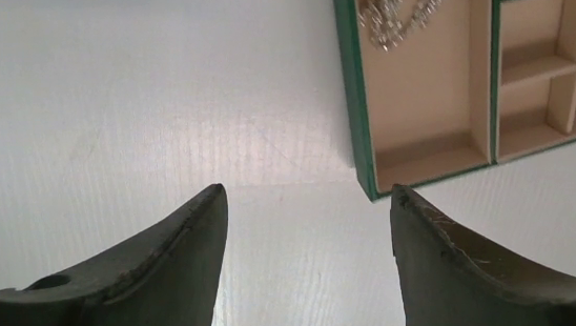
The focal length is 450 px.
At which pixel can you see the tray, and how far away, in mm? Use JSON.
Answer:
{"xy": [345, 43], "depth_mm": 202}

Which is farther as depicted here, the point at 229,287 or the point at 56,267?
the point at 229,287

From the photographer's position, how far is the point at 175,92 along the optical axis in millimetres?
205

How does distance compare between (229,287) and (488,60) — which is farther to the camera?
(229,287)

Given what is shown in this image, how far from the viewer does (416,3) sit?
201 mm

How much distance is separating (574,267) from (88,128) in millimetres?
353

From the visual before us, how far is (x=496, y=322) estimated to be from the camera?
6.2 cm

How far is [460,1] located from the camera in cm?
20.3

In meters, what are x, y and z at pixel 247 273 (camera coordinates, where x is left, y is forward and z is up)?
(0.023, 0.271, -0.065)

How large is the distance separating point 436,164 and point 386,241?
0.06 metres

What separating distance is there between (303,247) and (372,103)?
0.320 ft

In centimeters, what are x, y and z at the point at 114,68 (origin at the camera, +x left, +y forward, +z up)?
(7.4, 19.4, 4.0)

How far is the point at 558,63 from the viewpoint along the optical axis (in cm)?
22.3

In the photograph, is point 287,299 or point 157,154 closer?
point 157,154

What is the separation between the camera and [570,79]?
0.22 m

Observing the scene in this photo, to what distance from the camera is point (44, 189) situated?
0.710ft

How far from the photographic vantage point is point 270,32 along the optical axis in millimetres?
199

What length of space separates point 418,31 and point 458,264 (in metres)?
0.15
